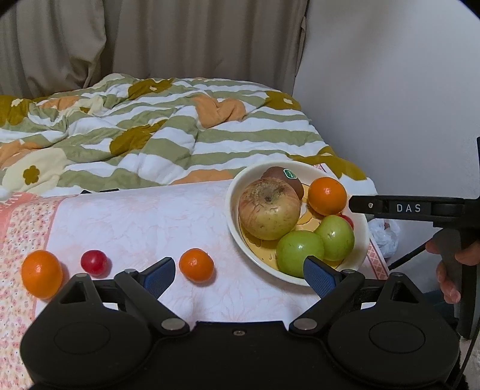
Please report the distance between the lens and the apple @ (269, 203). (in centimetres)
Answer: approx. 23.6 centimetres
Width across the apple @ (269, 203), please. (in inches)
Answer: approx. 2.7 inches
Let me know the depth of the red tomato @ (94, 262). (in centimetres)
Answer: approx. 20.3 centimetres
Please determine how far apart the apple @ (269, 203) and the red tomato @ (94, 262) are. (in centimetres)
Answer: approx. 20.4 centimetres
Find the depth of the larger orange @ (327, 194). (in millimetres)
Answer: approx. 288 millimetres
